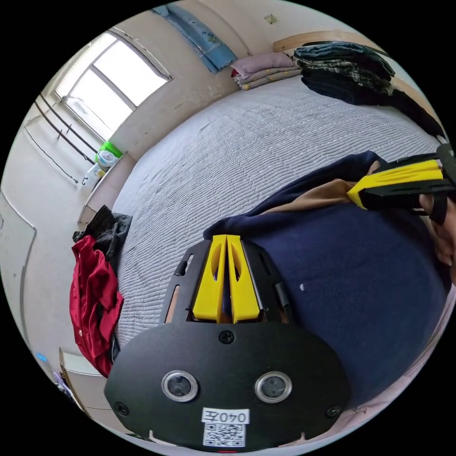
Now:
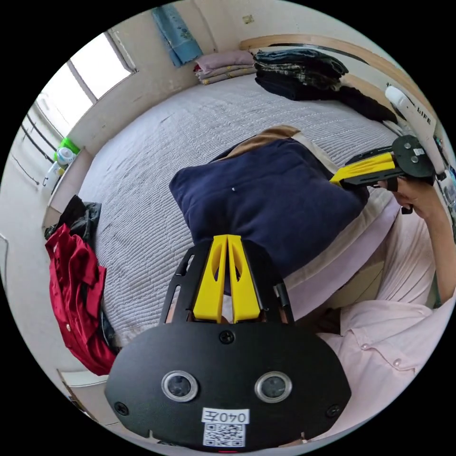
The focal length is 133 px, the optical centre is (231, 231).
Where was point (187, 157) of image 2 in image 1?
[228, 178]
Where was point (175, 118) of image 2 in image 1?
[215, 125]
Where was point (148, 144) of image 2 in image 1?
[185, 155]
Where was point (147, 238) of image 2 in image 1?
[166, 290]
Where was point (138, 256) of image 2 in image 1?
[156, 308]
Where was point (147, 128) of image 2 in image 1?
[187, 136]
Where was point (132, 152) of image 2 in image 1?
[169, 163]
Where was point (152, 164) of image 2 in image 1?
[185, 182]
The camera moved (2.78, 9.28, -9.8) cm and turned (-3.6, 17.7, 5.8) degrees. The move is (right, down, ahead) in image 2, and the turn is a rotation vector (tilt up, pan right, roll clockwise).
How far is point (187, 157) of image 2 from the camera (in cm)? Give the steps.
In image 1: (228, 178)
Lens distortion: too large to triangulate
Depth by eye: about 35.1 cm
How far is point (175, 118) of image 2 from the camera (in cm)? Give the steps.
In image 1: (215, 125)
Lens distortion: too large to triangulate
Depth by eye: about 56.5 cm
